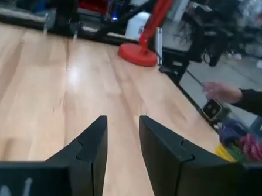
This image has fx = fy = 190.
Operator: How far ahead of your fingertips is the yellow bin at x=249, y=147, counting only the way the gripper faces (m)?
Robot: 0.097 m
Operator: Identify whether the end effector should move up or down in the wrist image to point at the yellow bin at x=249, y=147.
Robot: down
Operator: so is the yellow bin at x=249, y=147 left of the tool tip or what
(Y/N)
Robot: N
